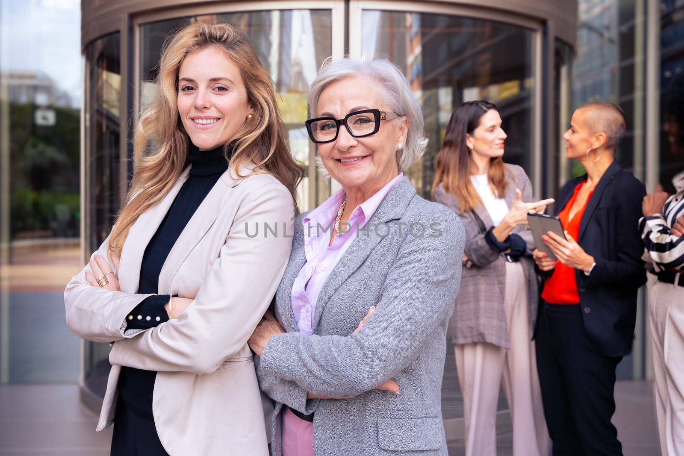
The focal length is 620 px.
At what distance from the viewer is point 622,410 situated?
441 cm

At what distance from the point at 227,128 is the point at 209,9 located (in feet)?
7.43

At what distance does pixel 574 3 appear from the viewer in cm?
423

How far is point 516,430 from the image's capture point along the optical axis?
3.15m

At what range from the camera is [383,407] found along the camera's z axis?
1.53m

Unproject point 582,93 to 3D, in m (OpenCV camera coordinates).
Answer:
(2.49, -1.39, 6.36)

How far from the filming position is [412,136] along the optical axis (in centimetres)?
181

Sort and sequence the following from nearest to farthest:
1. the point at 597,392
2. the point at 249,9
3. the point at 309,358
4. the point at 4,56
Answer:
the point at 309,358
the point at 597,392
the point at 249,9
the point at 4,56

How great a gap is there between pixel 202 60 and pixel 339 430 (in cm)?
109

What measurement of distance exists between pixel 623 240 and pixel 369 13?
1.99 metres

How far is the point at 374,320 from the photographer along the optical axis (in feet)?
4.73

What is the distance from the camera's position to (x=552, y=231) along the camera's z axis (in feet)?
8.65

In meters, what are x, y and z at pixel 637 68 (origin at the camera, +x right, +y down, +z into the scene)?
(2.83, -1.53, 5.89)

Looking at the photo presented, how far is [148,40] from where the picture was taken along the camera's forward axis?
3.92 m

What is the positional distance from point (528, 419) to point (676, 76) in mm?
4117

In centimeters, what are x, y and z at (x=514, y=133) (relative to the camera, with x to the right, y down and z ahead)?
(115, -63, 410)

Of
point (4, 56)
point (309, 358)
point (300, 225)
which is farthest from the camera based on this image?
point (4, 56)

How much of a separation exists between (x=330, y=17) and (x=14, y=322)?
4273 millimetres

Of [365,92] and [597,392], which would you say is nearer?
[365,92]

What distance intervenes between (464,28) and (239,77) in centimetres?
257

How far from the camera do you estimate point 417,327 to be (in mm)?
1451

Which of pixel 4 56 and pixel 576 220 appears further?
pixel 4 56

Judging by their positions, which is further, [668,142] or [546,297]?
[668,142]
